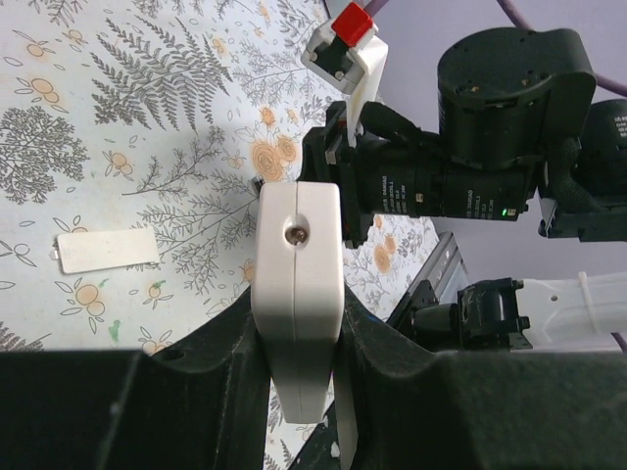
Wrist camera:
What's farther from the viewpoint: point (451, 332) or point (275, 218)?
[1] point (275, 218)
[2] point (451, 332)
[2] point (451, 332)
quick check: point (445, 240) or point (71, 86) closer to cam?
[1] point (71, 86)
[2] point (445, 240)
[1] point (71, 86)
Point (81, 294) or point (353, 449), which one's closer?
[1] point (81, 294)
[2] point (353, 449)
[2] point (353, 449)
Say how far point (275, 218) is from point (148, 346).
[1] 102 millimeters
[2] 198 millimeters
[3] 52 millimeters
[2] 198 millimeters
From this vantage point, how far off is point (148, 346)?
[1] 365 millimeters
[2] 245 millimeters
[2] 245 millimeters
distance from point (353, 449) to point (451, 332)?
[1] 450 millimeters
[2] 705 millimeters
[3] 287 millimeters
[1] 450 millimeters
